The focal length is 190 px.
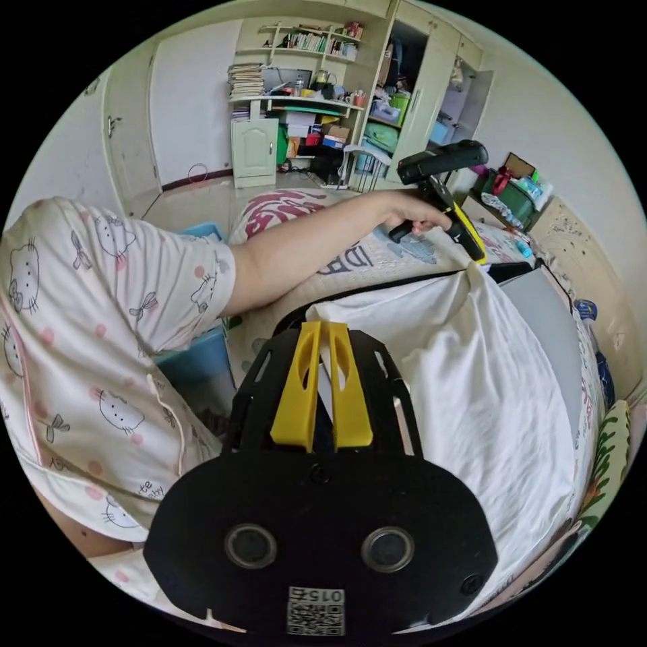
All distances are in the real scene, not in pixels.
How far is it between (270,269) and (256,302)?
1.67 inches

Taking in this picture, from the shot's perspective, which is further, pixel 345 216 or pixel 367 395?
pixel 345 216

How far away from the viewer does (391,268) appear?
264 millimetres

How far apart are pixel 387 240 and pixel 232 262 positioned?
270 mm

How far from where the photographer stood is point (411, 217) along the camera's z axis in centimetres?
25.9

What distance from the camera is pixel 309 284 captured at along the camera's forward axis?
220mm

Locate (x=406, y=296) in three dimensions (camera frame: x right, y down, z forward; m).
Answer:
(0.104, -0.039, 0.224)

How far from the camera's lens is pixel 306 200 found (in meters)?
0.342

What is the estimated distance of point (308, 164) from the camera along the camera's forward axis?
78.07 inches

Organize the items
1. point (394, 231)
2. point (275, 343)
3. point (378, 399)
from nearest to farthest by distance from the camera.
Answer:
point (378, 399) < point (275, 343) < point (394, 231)

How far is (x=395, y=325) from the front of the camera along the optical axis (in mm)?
202

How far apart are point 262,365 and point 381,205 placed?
0.286 metres

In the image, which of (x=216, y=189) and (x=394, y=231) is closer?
(x=394, y=231)

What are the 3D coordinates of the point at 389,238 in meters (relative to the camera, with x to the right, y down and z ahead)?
(0.125, -0.168, 0.324)

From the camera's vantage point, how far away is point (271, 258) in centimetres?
20.3

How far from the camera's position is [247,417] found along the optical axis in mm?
65

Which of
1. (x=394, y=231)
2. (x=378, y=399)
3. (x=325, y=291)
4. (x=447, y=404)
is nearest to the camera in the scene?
(x=378, y=399)

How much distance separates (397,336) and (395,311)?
0.107 feet

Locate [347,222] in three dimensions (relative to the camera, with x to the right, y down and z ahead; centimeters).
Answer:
(3.2, -14.3, 23.5)

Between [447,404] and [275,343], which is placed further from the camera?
[447,404]

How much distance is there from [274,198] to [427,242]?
33.8 cm

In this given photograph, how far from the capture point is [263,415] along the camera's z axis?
0.065m

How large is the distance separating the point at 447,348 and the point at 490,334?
11.5 centimetres
